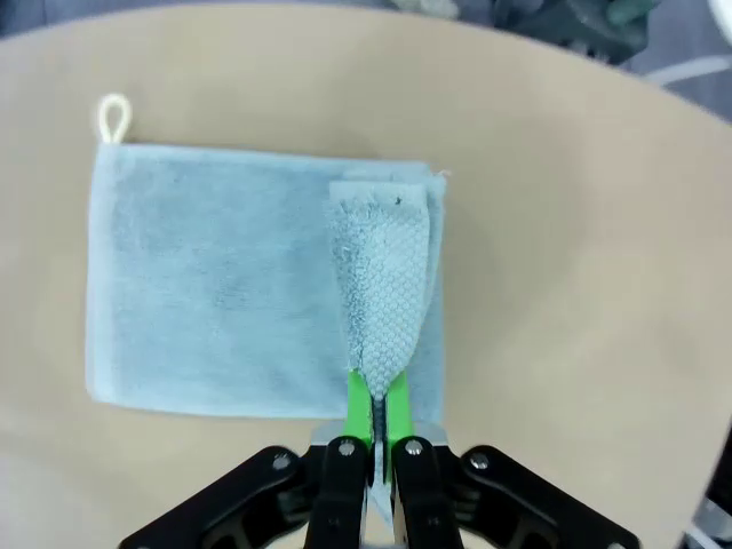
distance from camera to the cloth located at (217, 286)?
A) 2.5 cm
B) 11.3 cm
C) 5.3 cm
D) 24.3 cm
D
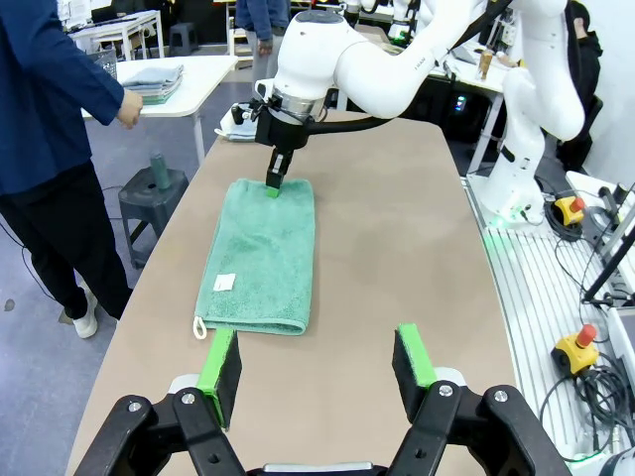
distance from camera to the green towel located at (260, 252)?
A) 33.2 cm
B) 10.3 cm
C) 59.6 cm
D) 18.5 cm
C
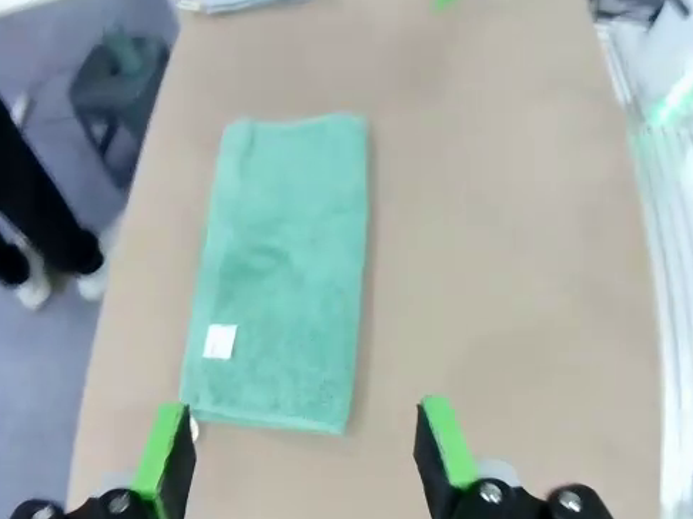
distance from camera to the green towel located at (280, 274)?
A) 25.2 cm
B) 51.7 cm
B
